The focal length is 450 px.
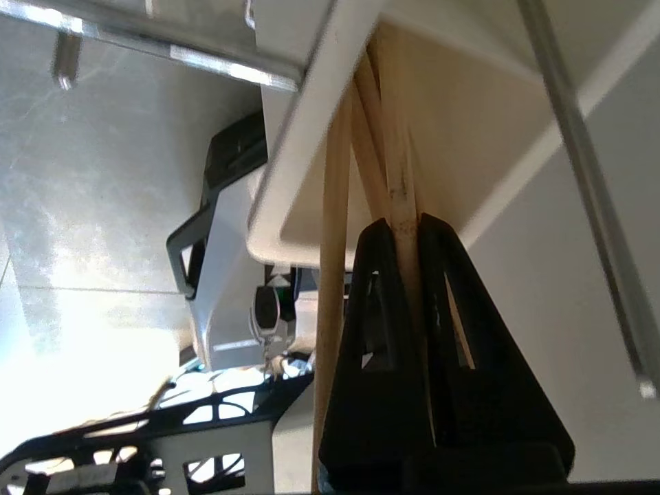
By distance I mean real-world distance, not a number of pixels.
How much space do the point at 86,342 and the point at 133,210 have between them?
1.694 ft

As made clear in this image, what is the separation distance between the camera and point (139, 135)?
0.778 m

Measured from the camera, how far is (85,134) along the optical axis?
0.765m

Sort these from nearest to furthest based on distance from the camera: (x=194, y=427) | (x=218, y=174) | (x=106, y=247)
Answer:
(x=194, y=427)
(x=218, y=174)
(x=106, y=247)

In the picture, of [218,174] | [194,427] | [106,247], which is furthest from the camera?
[106,247]

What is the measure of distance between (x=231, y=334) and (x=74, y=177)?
1.285 feet

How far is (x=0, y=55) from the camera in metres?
0.656

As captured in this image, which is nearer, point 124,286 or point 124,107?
point 124,107

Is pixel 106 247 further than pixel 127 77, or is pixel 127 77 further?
pixel 106 247

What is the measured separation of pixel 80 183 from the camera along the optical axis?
83.7cm

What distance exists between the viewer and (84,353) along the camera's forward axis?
1.260 meters

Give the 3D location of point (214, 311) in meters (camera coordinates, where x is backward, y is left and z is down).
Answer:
(-0.742, 0.185, 0.103)

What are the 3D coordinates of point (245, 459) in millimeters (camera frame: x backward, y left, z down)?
(-437, 81, 206)

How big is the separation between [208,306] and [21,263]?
485 mm

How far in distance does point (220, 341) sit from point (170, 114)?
1.287 feet

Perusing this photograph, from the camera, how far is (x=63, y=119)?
0.742 meters

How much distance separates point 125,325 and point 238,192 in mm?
792

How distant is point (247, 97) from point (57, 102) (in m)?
0.283

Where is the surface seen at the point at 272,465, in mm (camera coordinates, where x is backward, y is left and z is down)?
(-445, 56, 216)

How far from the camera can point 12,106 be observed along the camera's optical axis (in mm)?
714

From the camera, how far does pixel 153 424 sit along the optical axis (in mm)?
413

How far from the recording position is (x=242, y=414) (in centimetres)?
42.5

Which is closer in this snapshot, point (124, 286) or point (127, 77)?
point (127, 77)
